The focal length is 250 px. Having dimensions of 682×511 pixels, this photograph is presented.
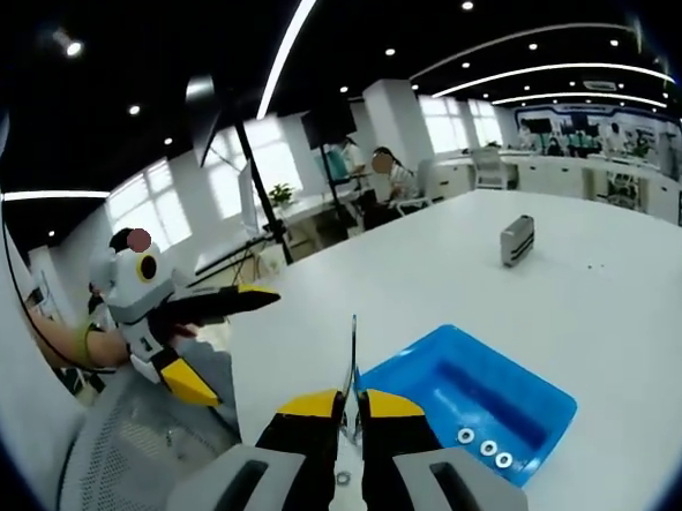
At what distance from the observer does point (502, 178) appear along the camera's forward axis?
222.7 cm

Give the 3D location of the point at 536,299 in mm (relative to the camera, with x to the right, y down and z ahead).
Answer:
(288, 59, 271)

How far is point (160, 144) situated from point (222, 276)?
2.603 meters

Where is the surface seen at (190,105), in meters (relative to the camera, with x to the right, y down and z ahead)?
(-0.583, -0.594, 0.680)

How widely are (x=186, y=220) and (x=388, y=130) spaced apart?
3.709 meters

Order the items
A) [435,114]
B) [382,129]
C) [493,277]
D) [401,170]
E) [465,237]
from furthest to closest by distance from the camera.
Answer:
[435,114]
[382,129]
[401,170]
[465,237]
[493,277]

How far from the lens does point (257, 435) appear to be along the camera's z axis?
0.211 metres

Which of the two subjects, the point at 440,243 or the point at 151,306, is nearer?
the point at 151,306

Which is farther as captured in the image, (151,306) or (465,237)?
(465,237)

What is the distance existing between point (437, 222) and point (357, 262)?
1.048ft

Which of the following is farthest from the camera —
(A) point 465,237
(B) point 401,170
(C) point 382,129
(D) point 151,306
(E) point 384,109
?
(C) point 382,129

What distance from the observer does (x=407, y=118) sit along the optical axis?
11.540ft

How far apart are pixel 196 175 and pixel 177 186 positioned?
1.281ft

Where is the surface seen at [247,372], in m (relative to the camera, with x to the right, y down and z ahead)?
(-0.148, 0.179, 0.328)

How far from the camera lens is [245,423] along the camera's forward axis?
0.757ft

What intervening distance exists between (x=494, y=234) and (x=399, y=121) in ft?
12.106

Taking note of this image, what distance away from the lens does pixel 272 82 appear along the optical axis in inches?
94.62

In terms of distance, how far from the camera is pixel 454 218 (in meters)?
0.710

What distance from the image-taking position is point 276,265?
2.169ft

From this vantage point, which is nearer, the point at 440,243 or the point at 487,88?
the point at 440,243

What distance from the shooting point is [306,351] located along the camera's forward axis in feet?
1.123

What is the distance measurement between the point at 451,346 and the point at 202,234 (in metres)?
4.299

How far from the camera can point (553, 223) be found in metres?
0.468
